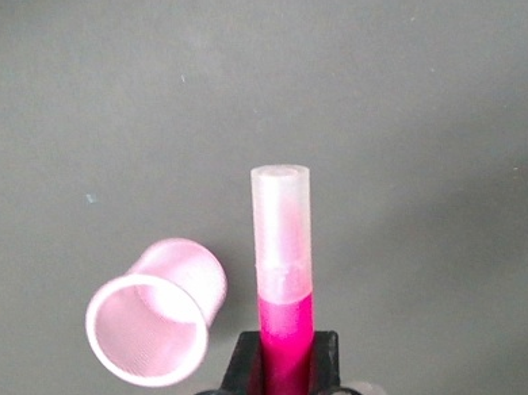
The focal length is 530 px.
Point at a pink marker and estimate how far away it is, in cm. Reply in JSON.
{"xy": [280, 187], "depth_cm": 13.1}
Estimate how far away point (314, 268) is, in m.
0.480
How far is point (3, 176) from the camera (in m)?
0.463
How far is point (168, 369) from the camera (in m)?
0.407
